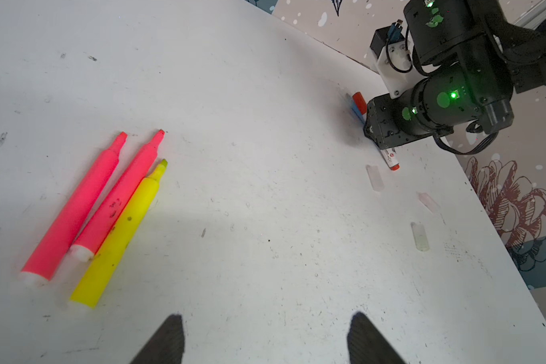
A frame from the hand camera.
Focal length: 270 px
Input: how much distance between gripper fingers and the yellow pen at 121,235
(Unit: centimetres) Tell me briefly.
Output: approx 13.7 centimetres
